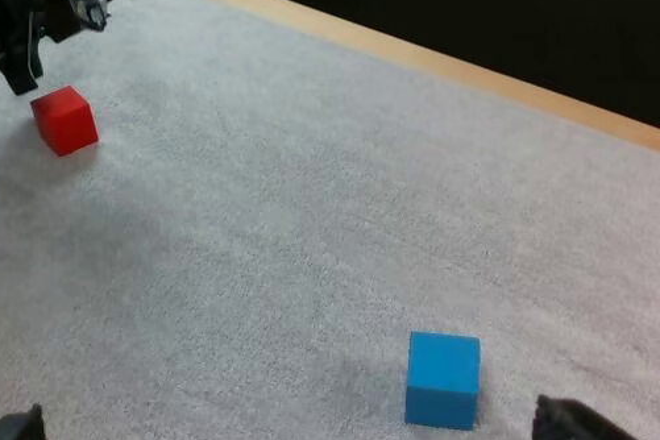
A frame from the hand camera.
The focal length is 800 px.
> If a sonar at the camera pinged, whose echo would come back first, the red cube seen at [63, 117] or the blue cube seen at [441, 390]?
The blue cube
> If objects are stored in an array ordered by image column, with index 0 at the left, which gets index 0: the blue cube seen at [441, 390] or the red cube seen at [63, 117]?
The red cube
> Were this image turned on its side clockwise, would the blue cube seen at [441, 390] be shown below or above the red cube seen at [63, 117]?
Below
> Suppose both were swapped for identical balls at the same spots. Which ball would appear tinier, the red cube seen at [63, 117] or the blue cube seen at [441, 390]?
The red cube
